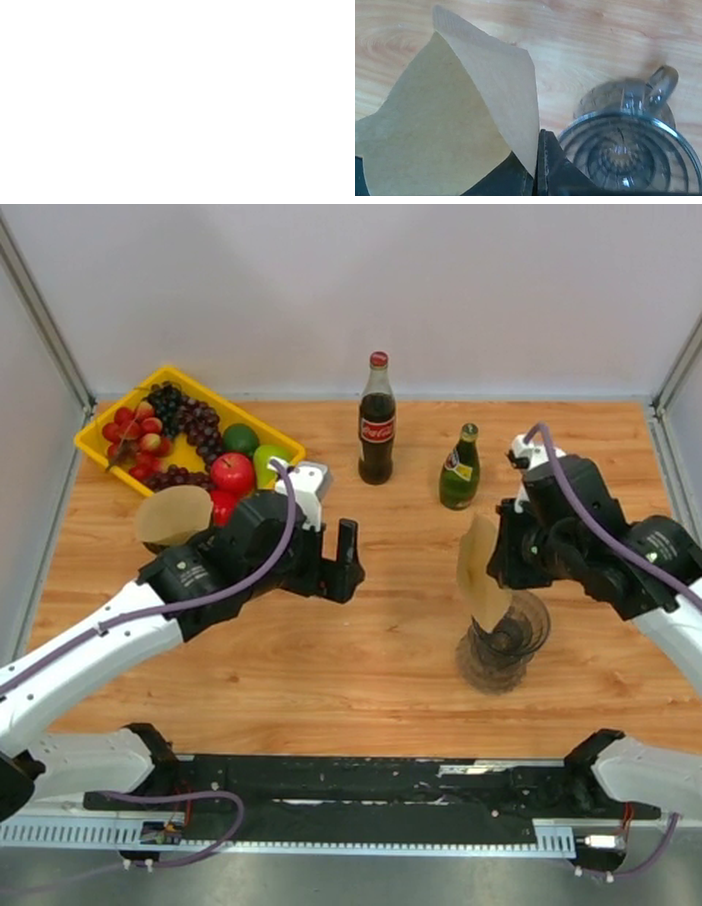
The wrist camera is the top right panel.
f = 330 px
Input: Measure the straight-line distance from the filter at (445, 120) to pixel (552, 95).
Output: 27.2 cm
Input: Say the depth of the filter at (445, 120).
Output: 13.0 cm
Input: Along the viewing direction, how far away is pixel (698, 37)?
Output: 34.1 cm
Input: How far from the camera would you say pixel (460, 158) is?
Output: 13.3 cm
